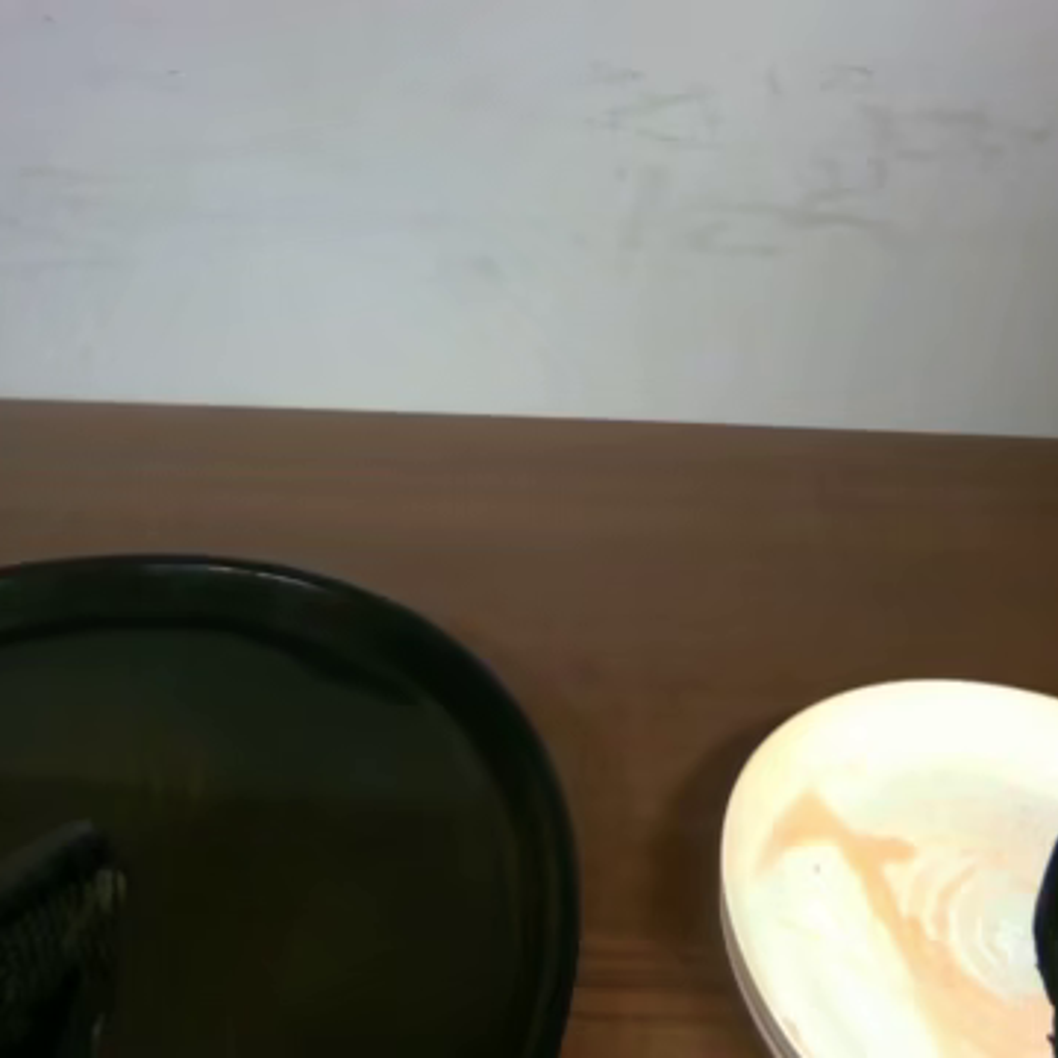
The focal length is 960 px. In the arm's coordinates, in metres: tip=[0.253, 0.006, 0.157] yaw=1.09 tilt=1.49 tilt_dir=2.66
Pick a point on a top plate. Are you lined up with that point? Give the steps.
Top plate: at (1027, 850)
Where the gripper would land, going straight down: below the image
Gap right in the image ≈ 0.151 m
Gap up in the image ≈ 0.156 m
Image right, in the arm's axes = (cos(yaw), sin(yaw)) = (cos(1.09), sin(1.09)) = (0.462, 0.887)
Image up, in the arm's axes = (-sin(yaw), cos(yaw)) = (-0.887, 0.462)
Move = gap right · image right + gap up · image up = 0.151 · (0.462, 0.887) + 0.156 · (-0.887, 0.462) = (-0.069, 0.206) m
Goal = tip + move = (0.253, 0.006) + (-0.069, 0.206) = (0.184, 0.212) m
Length of the move = √((-0.069)² + 0.206²) = 0.217 m
Lined up (within 0.02 m)? 0.217 ≥ 0.02, so no
